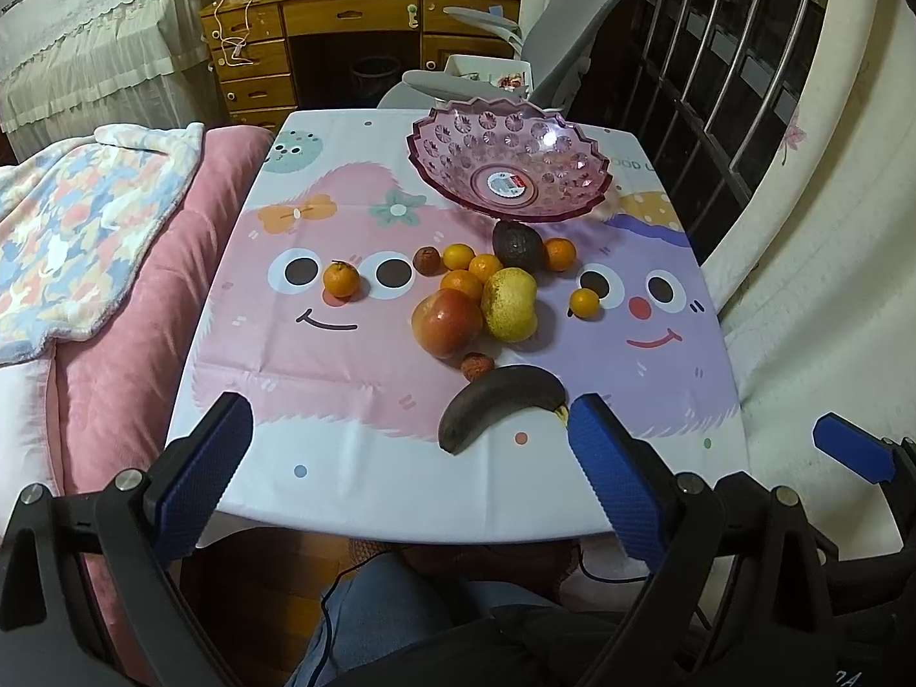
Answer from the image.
How far is the reddish apple near (448, 319) from me, looking through this camera?
1: 22.5 cm
2: 36.4 cm
-> 2
Of the two, the yellow pear near (510, 293) and the pink scalloped fruit bowl near (506, 159), which is closest to the camera?
1: the pink scalloped fruit bowl
2: the yellow pear
-> 2
how wide would u say the reddish apple near (448, 319) is
1: 6.6 cm
2: 11.3 cm
3: 19.4 cm
4: 33.4 cm
-> 1
